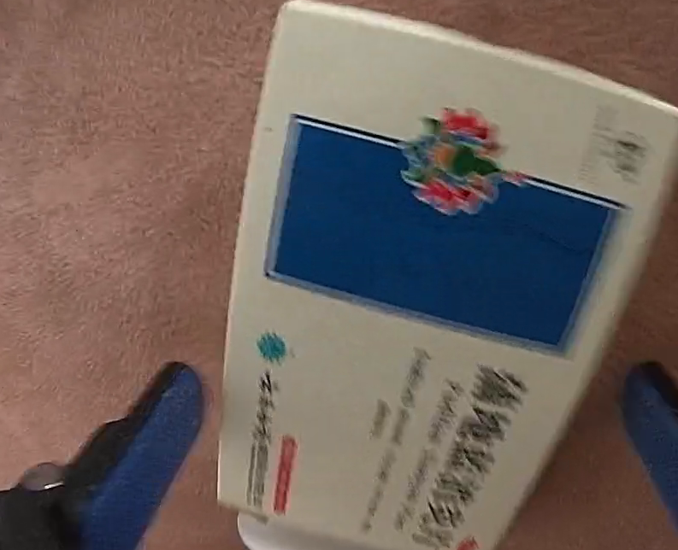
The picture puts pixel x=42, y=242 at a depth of 14 centimeters.
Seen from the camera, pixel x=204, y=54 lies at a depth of 11 centimeters.
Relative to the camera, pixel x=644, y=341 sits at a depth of 11 centimeters.
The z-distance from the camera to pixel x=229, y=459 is 12 centimeters.
